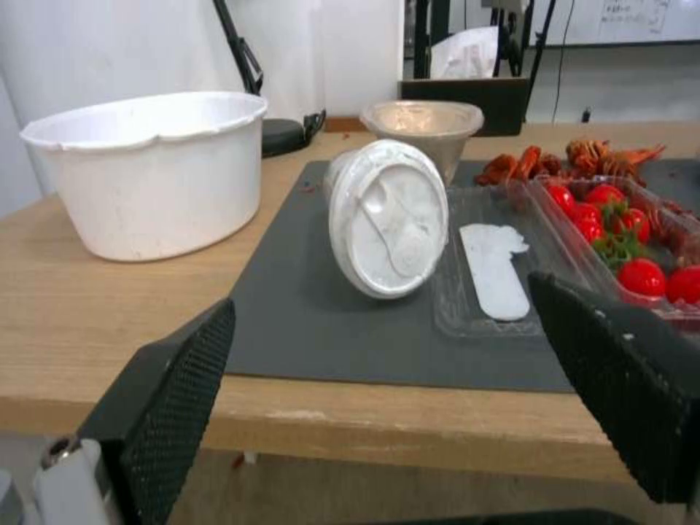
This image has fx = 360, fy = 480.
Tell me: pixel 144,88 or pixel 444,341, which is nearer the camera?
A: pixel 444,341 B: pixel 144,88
A
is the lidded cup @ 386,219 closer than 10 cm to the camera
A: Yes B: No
B
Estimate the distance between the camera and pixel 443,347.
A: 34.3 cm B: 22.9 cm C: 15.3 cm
B
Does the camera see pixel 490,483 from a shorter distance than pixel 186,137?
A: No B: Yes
A
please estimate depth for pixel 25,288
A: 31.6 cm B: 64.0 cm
A
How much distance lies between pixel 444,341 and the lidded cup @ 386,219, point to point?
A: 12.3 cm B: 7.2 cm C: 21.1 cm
B
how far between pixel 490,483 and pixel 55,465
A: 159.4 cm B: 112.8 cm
B
